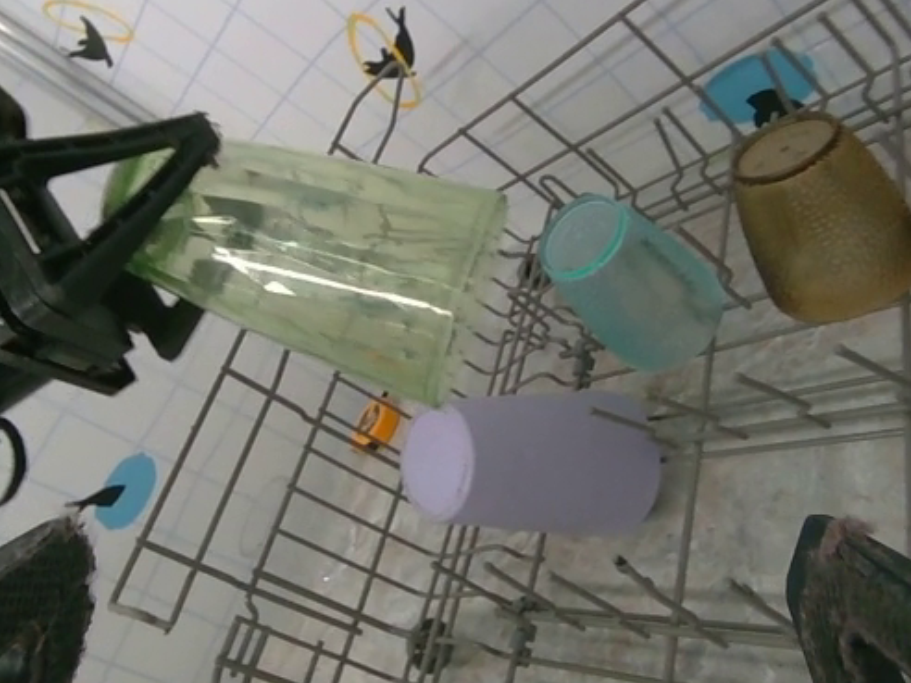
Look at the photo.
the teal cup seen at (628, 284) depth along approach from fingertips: 281 mm
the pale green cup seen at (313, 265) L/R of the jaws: left
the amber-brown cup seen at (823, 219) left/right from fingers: right 169 mm
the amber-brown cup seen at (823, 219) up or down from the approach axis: down
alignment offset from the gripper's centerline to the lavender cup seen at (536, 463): right 52 mm, then down 161 mm
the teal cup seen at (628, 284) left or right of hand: right
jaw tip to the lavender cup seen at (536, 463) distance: 276 mm
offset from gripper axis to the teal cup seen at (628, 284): right 104 mm, then down 92 mm
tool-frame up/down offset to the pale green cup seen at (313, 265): down 21 mm
